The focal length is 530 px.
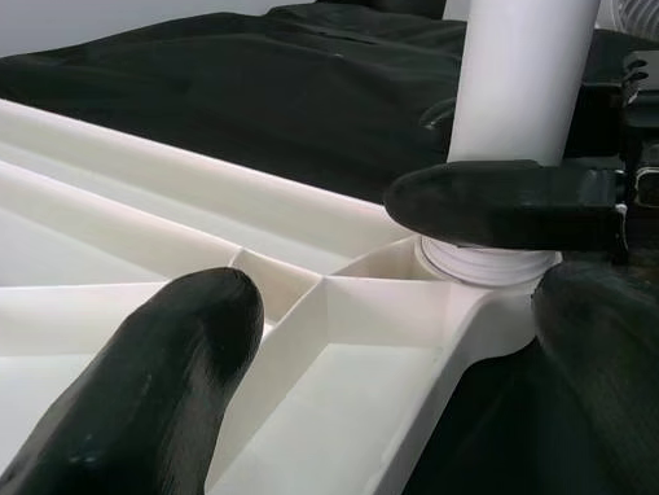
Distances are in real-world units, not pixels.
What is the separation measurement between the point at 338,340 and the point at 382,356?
0.67 inches

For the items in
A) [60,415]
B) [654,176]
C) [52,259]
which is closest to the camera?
[60,415]

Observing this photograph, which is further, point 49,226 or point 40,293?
point 49,226

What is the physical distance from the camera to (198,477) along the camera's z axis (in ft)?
0.239

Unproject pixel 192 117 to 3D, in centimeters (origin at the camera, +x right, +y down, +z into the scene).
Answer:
(-9.9, -9.4, 38.5)

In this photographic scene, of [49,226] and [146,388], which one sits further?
[49,226]

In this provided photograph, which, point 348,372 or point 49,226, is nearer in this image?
point 348,372

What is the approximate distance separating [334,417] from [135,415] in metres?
0.110

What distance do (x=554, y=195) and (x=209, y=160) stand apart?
0.163 meters

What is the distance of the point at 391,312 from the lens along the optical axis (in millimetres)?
179

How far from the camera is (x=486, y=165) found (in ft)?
0.510

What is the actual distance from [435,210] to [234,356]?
0.091 meters

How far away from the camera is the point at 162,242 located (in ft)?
0.713

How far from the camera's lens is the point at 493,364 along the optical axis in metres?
0.193

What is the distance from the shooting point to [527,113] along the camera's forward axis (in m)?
0.157

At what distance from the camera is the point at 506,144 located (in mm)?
162

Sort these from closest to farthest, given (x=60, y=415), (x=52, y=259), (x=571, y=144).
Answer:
(x=60, y=415), (x=571, y=144), (x=52, y=259)

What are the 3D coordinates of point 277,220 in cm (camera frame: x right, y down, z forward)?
(-2.3, -1.2, 23.6)

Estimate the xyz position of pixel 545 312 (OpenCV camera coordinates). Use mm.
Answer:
(40, 12, 94)

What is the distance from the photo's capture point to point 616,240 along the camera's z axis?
0.137 meters

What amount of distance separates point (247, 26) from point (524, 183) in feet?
1.695

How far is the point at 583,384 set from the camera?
8.2 centimetres

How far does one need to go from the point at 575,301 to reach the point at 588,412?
18 mm
